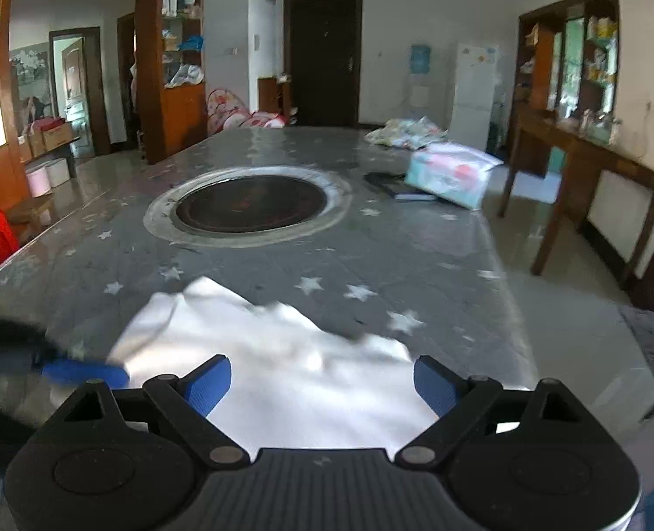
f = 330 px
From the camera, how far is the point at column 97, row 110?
339.4 cm from the camera.
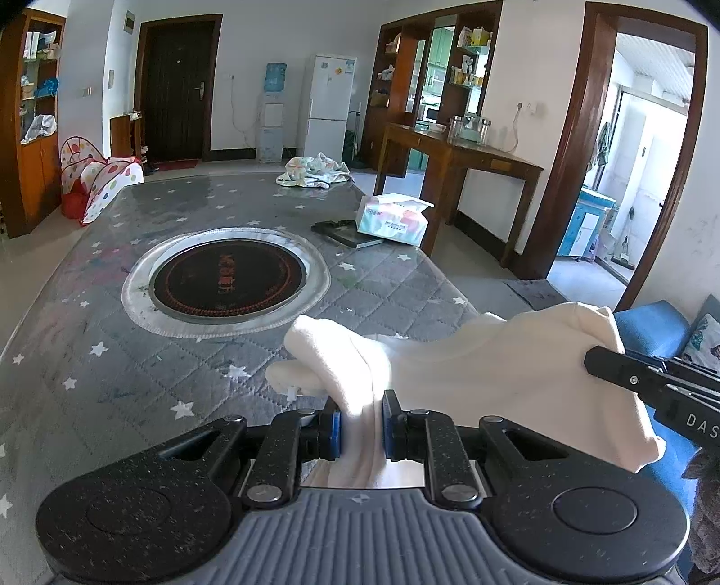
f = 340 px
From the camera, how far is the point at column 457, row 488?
6.1 cm from the camera.
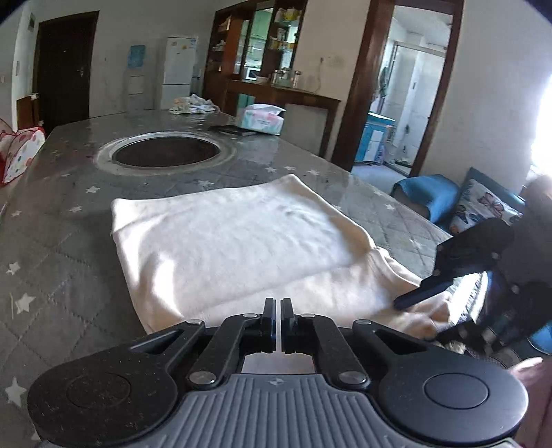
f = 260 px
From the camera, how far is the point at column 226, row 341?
7.8 cm from the camera.
